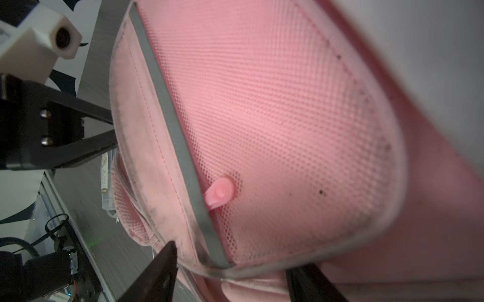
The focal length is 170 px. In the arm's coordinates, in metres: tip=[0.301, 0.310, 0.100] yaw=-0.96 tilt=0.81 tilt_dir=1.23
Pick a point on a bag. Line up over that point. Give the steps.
Bag: at (254, 98)
Spot straight below the gripper: (230, 248)
Error right in the image ≈ 0.027 m
Error up in the image ≈ 0.067 m
Image right, in the arm's axes = (cos(yaw), sin(yaw)) = (cos(-0.96), sin(-0.96)) = (0.574, -0.819)
Image up, in the arm's axes = (-sin(yaw), cos(yaw)) = (0.819, 0.574)
Move = error right × image right + error up × image up = 0.027 × (0.574, -0.819) + 0.067 × (0.819, 0.574) = (0.070, 0.016) m
Target = tip + move = (0.301, 0.310) + (0.070, 0.016) = (0.371, 0.326) m
Distance to move = √(0.070² + 0.016²) = 0.072 m
Lined up before moving (within 0.02 m)? 0.072 ≥ 0.02, so no
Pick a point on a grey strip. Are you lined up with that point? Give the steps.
Grey strip: at (214, 253)
Spot straight below the gripper: (230, 248)
Error right in the image ≈ -0.006 m
Error up in the image ≈ -0.001 m
Image right, in the arm's axes = (cos(yaw), sin(yaw)) = (cos(-0.96), sin(-0.96)) = (0.574, -0.819)
Image up, in the arm's axes = (-sin(yaw), cos(yaw)) = (0.819, 0.574)
Move = error right × image right + error up × image up = -0.006 × (0.574, -0.819) + (-0.001) × (0.819, 0.574) = (-0.004, 0.004) m
Target = tip + move = (0.301, 0.310) + (-0.004, 0.004) = (0.297, 0.314) m
Distance to move = √((-0.004)² + 0.004²) = 0.006 m
Lined up (within 0.02 m)? 0.006 < 0.02, so yes
